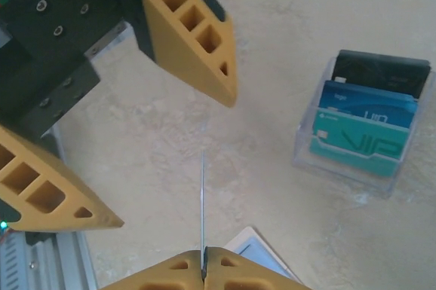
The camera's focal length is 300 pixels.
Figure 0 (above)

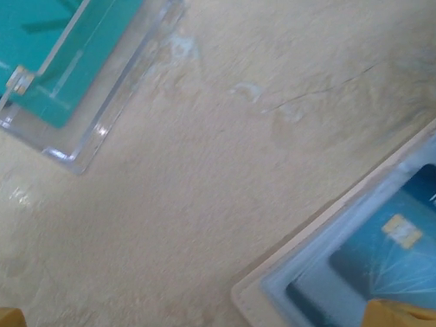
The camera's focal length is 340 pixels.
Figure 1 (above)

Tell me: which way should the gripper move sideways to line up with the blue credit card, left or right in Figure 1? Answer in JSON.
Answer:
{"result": "right"}
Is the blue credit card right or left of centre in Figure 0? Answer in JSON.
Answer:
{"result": "right"}
